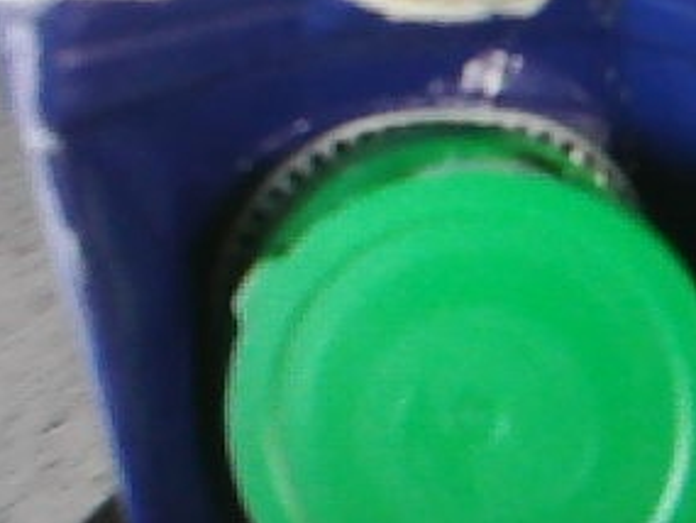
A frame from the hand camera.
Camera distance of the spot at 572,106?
3.3in
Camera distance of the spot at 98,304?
2.9in
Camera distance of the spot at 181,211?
3.0in
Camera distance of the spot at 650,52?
3.2in
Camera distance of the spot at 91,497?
14.5in
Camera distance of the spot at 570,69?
3.2in
